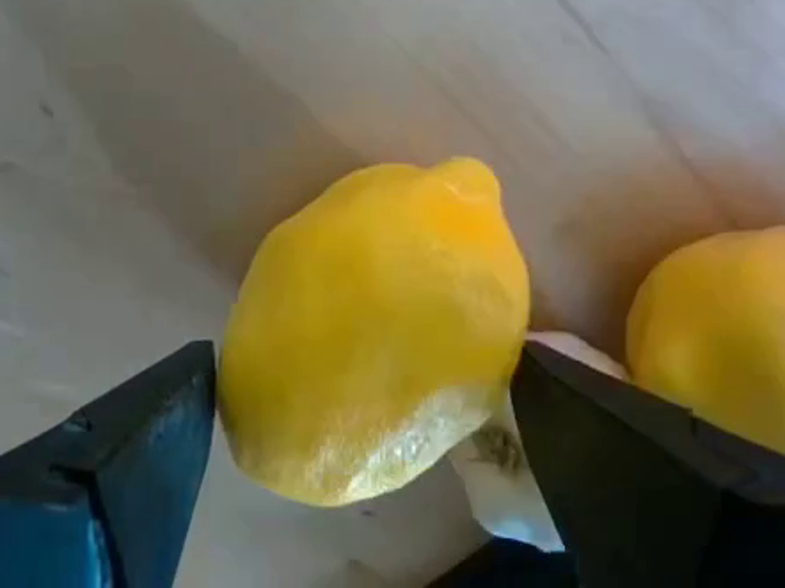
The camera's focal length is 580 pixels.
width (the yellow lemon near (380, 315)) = 5.4 centimeters
